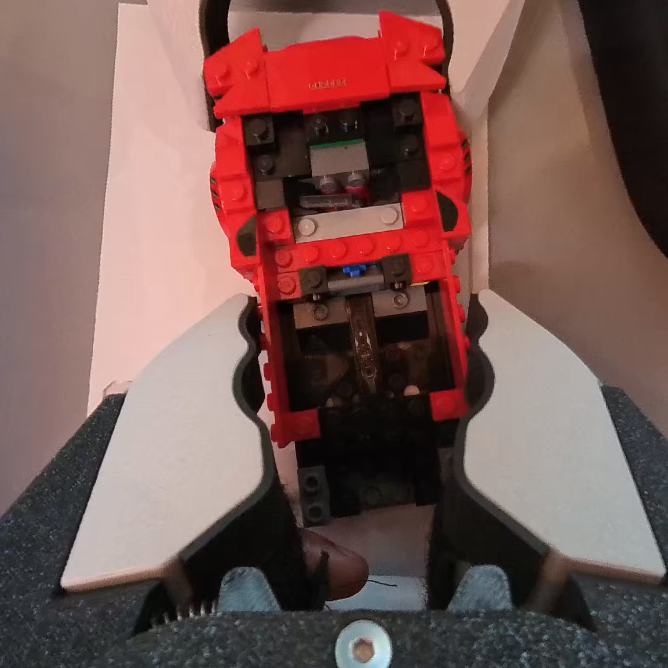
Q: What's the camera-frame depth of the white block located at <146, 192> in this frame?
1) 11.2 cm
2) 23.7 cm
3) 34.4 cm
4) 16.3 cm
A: 4
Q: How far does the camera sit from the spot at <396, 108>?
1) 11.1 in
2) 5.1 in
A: 2
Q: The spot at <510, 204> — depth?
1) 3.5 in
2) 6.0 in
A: 2
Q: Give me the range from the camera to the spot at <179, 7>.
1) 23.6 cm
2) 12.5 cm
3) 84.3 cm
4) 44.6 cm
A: 2
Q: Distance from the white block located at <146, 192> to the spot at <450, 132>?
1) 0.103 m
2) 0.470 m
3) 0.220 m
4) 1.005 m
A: 1
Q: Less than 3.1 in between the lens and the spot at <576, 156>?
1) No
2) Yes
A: 1
